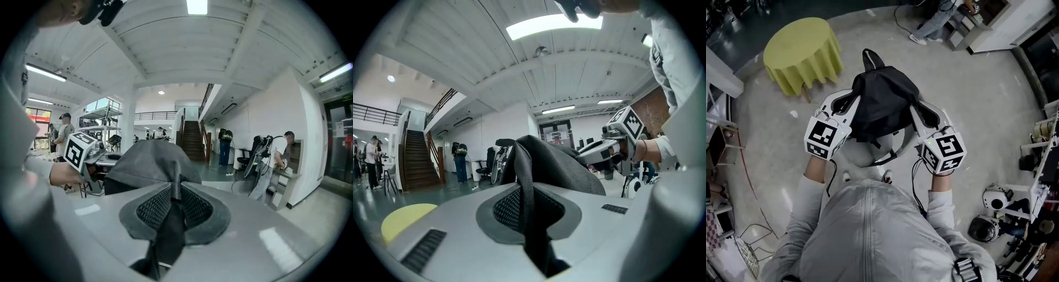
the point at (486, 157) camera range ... 2.93 meters
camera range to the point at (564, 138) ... 4.58 meters
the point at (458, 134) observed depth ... 3.54 meters
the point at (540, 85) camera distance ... 2.08 meters
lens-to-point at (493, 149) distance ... 2.80 meters
